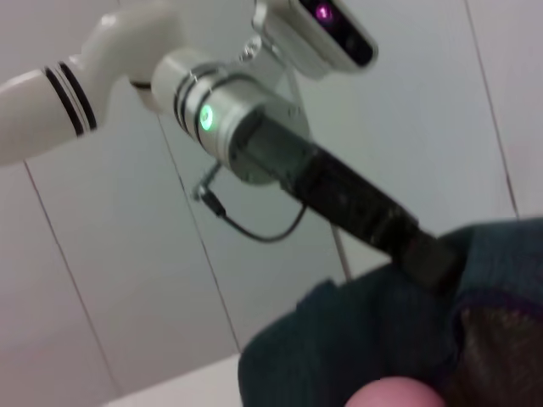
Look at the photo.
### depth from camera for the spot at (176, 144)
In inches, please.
The depth is 58in.

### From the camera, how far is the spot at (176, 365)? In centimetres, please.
Somewhere near 157cm.

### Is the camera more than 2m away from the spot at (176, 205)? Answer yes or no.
no

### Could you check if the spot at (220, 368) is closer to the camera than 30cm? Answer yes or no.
no

